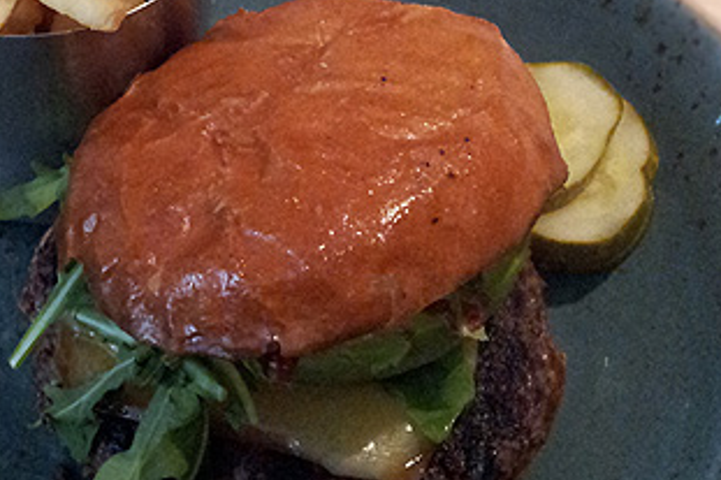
### Can you tell how far the bison burger @ (304, 291) is from the camera in inches? Round it. Tell me briefly.
About 15 inches.

